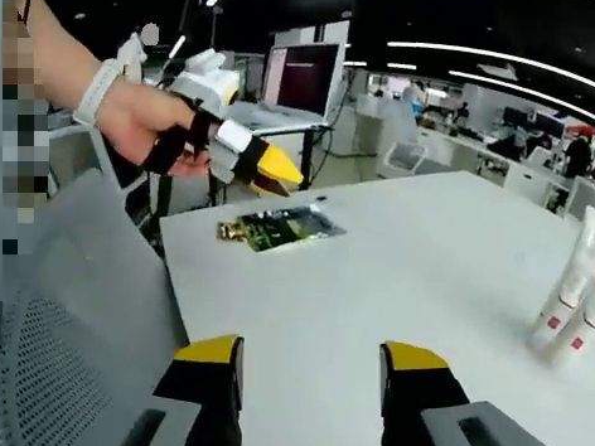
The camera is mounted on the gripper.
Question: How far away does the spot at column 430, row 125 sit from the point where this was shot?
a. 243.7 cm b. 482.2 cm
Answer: a. 243.7 cm

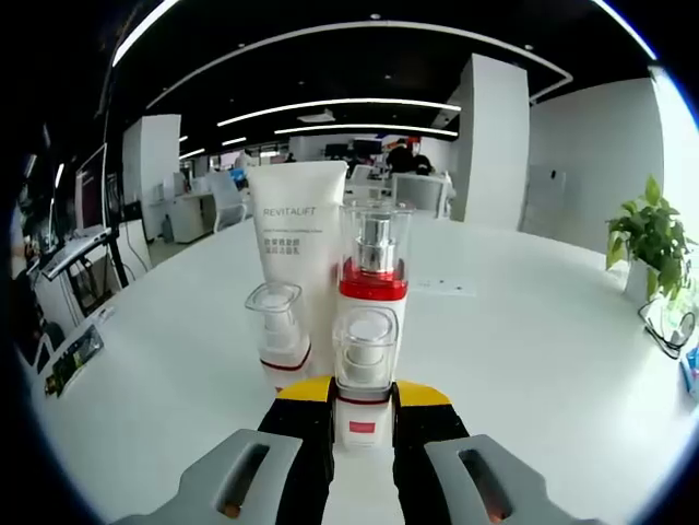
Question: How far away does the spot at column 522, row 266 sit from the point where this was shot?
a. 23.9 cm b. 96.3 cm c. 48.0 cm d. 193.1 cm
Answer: c. 48.0 cm

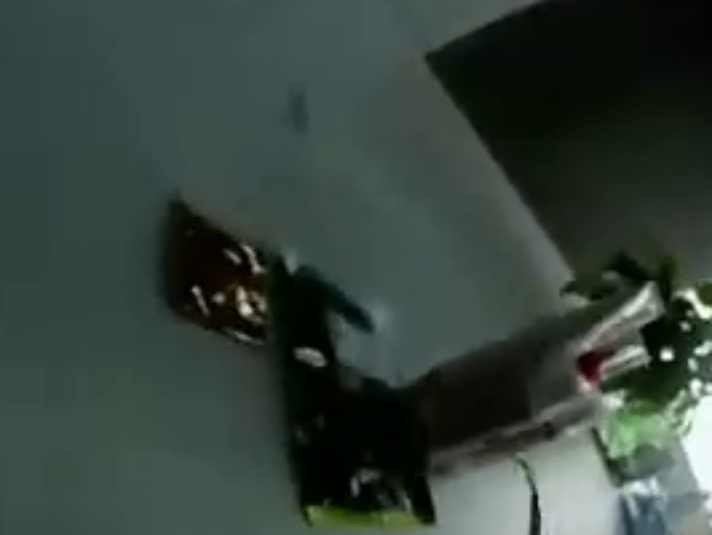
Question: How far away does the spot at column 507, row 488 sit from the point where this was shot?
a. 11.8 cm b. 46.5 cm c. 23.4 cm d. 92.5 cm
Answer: b. 46.5 cm

